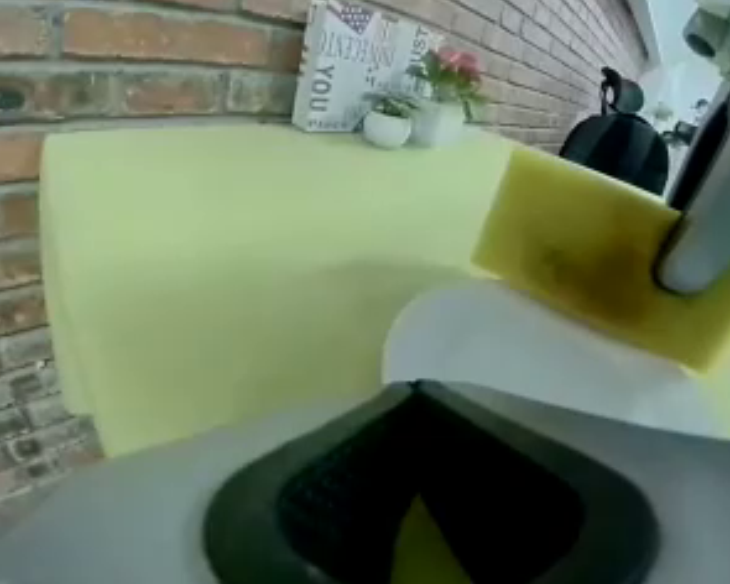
(1) Along the viewing direction, how far away is the sponge near [614, 251]?
Solution: approximately 0.160 meters
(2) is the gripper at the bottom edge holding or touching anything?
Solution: it's hard to tell, as only a bit of yellow shows between its dark fingers and it isn't clear if that's being held.
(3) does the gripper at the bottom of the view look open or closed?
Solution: it looks closed, since the dark tips seem to meet.
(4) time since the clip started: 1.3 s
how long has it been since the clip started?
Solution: 1.3 seconds
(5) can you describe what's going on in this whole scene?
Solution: a table with a light yellow-green cover stands by a brick wall, with small potted plants and a sign with printed words at the back. a pale round plate sits near the front, and a grey tool or arm on the right is at a yellow sponge-like piece above it. the dark tips of the camera's own gripper show at the bottom.
(6) What's the distance to the plate near [562, 350] from the camera position?
Solution: approximately 0.161 meters
(7) Roughly how far is the plate near [562, 350] from the sponge near [614, 251] in the actual scene?
Solution: approximately 0.056 meters
